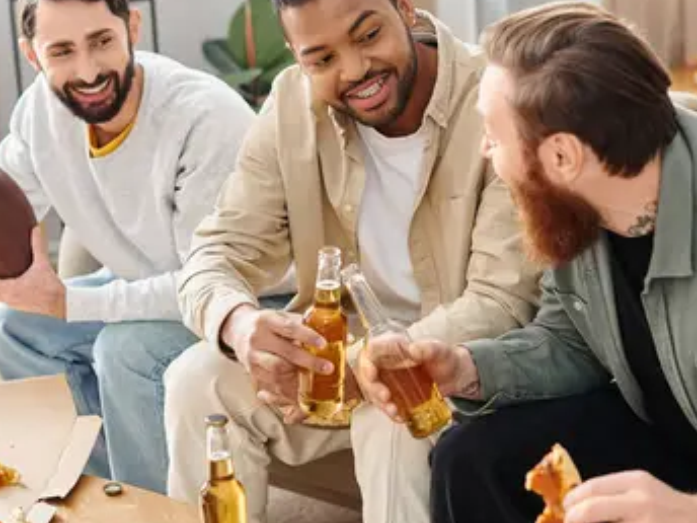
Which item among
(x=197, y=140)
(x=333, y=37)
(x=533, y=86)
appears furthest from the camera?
(x=197, y=140)

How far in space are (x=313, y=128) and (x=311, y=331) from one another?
43 cm

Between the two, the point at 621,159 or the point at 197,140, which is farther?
the point at 197,140

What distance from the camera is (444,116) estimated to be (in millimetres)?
2356

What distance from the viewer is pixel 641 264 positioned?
1.92 m

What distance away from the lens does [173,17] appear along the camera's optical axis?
14.3 feet

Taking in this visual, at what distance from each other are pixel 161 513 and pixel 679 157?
0.78m

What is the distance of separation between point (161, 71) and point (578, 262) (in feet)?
3.43

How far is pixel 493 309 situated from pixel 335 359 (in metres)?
0.25

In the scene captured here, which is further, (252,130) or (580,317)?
(252,130)

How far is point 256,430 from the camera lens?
2353 millimetres

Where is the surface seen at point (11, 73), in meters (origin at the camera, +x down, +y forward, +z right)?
(-0.50, 4.22, -0.90)

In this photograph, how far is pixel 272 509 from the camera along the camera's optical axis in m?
2.91

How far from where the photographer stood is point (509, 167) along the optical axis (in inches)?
72.1

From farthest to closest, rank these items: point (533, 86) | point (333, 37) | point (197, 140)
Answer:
point (197, 140)
point (333, 37)
point (533, 86)

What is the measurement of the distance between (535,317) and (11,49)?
2.39m

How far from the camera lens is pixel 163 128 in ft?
8.87

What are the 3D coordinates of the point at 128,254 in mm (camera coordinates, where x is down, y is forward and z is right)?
(-13, 2793, -389)

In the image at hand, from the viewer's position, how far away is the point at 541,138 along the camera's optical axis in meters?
1.78

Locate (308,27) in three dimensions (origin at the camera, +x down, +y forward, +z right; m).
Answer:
(-0.34, 2.28, -0.06)

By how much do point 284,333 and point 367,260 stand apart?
1.09ft

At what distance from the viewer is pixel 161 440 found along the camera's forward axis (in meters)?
2.57

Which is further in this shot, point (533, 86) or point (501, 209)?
point (501, 209)
